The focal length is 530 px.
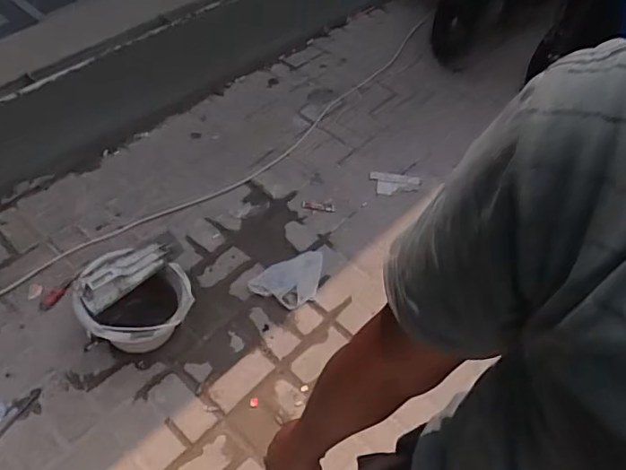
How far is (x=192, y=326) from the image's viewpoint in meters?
1.56

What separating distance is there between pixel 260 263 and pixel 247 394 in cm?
43.3

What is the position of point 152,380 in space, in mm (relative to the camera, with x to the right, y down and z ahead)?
(-448, 406, 1471)

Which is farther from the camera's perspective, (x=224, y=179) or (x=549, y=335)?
(x=224, y=179)

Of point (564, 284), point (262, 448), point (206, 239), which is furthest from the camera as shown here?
point (206, 239)

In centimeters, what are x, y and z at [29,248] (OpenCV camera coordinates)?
(-95.9, 4.7, 178.5)

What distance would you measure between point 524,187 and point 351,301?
56.96 inches

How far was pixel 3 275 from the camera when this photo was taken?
1703 mm

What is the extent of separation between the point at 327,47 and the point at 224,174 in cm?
84.5

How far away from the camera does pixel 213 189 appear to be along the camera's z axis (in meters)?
1.93

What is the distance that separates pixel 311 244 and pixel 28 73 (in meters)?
1.43

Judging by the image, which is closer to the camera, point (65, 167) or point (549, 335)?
point (549, 335)

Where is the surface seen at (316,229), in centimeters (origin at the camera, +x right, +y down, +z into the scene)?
(1.1, -2.0, 180.8)

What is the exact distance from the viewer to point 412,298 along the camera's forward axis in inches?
13.56

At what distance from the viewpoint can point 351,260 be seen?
68.64 inches

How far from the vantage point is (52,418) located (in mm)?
1405

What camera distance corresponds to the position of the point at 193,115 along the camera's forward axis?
6.787 ft

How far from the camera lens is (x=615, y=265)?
21.1 centimetres

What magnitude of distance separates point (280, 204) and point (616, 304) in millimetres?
1678

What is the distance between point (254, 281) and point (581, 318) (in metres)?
1.49

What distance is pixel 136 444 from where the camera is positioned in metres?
1.38

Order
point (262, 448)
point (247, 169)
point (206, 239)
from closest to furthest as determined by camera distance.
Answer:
point (262, 448), point (206, 239), point (247, 169)
